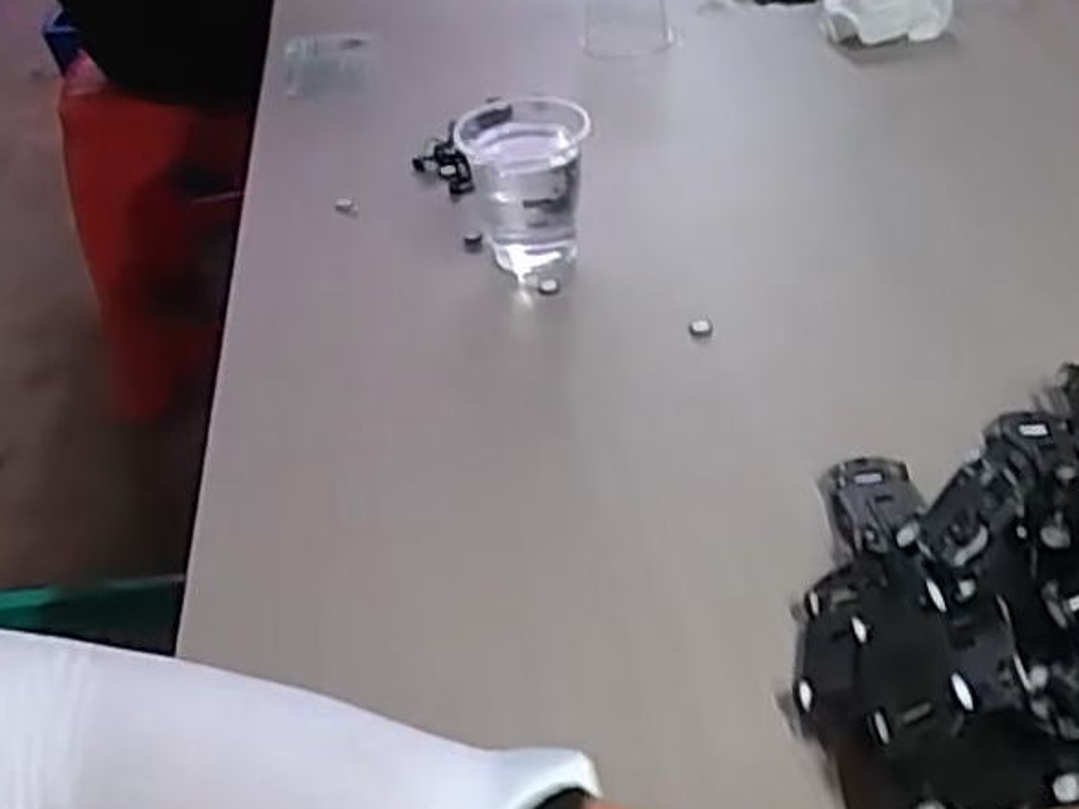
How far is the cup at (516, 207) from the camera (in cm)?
59.5
